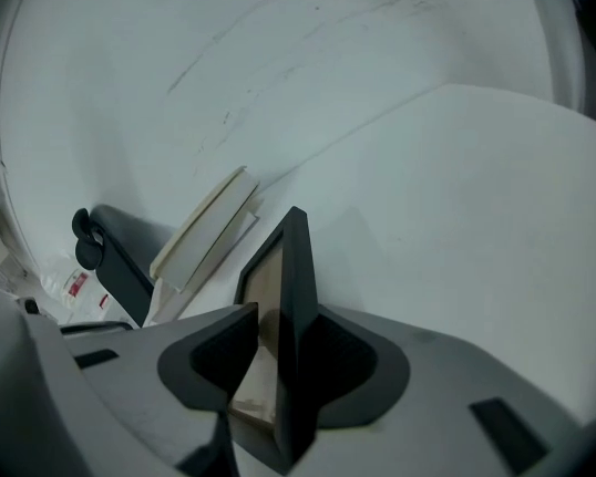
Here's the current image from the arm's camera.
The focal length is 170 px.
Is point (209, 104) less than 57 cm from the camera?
yes

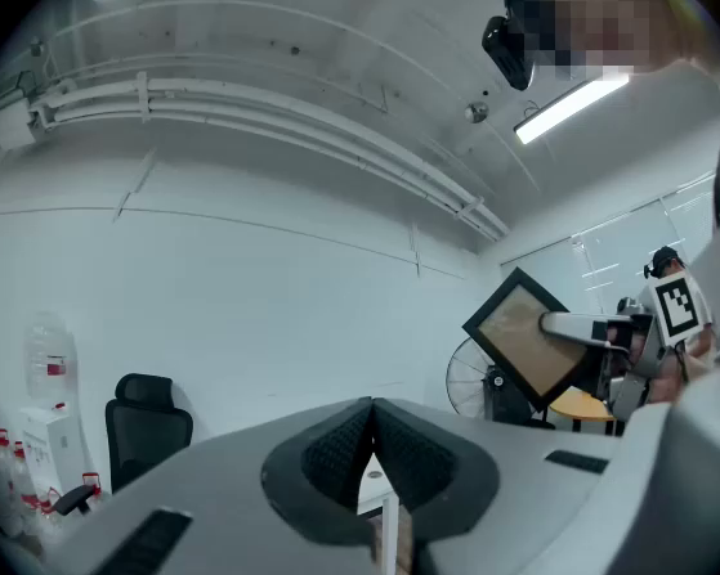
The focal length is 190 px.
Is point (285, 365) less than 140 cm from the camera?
yes

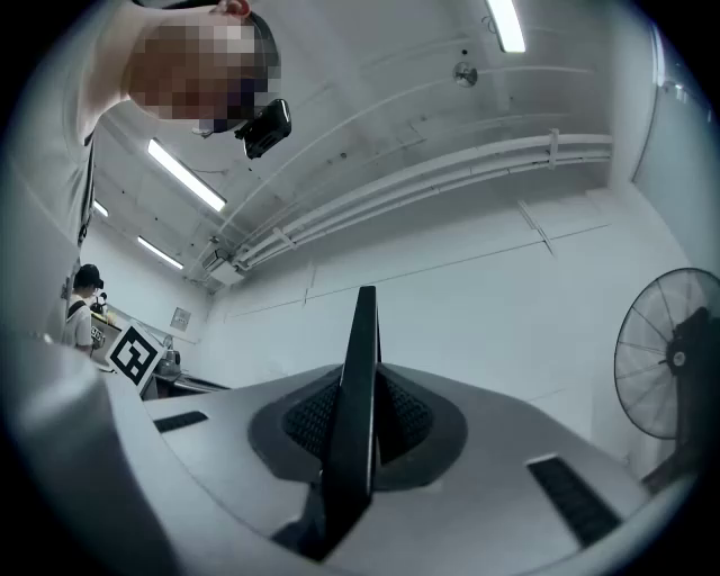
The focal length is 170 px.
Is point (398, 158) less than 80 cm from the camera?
no

